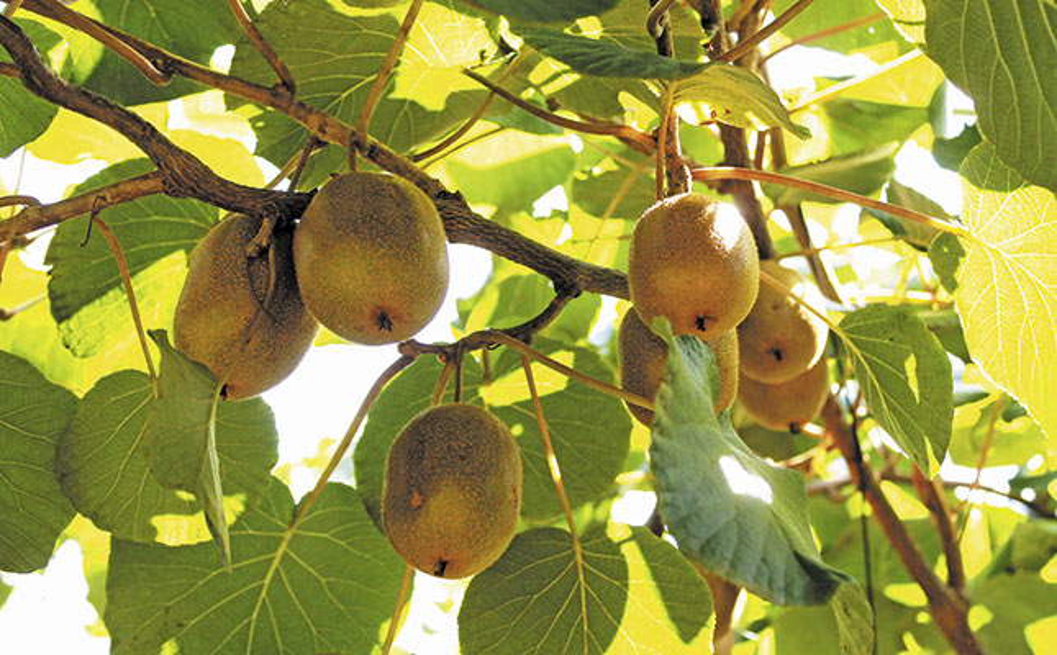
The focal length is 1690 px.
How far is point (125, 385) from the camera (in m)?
0.634
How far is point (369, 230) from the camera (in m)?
0.561
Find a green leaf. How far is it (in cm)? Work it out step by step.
Position in the image: (728, 490)
Opposite edges: (656, 323), (797, 601)
Apparent span = sqrt((797 - 656)**2 + (601 - 323)**2) = 312 px
True span ~ 9.4 cm
Distance = focal length * true span / apparent span = 1690 * 9.4 / 312 = 50.9 cm
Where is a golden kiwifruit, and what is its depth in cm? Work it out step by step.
Position in the image: (241, 307)
Opposite edges: (230, 216), (254, 395)
Apparent span = sqrt((254 - 230)**2 + (395 - 216)**2) = 181 px
True span ~ 6.3 cm
Distance = focal length * true span / apparent span = 1690 * 6.3 / 181 = 58.8 cm
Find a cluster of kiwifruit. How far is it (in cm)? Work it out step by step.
Position in the image: (721, 313)
Opposite edges: (638, 223), (816, 415)
Apparent span = sqrt((816 - 638)**2 + (415 - 223)**2) = 262 px
True span ~ 9.3 cm
Distance = focal length * true span / apparent span = 1690 * 9.3 / 262 = 60.0 cm
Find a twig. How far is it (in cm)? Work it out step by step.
Position in the image: (826, 192)
Opposite edges: (695, 169), (967, 234)
Apparent span = sqrt((967 - 695)**2 + (234 - 169)**2) = 280 px
True span ~ 11.0 cm
Distance = focal length * true span / apparent span = 1690 * 11.0 / 280 = 66.4 cm
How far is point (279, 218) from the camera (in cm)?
59.3
